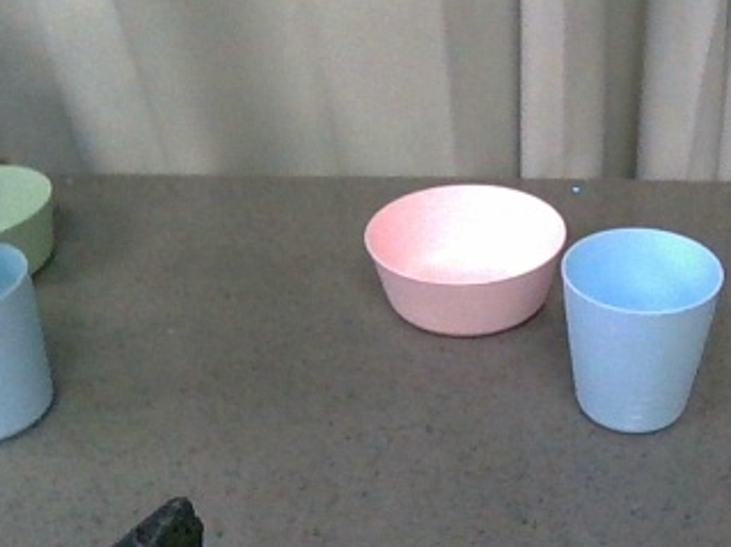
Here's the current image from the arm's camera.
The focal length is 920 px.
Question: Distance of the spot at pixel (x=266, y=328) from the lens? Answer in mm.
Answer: 564 mm

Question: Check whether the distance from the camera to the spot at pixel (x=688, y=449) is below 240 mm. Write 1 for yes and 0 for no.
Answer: 0

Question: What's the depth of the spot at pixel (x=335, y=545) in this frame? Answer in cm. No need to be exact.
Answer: 41 cm

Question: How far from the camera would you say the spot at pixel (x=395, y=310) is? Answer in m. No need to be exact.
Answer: 0.57 m

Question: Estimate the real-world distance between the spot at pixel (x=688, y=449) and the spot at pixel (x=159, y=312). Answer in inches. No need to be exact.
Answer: 13 in

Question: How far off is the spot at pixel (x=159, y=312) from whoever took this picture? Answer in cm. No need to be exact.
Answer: 59 cm

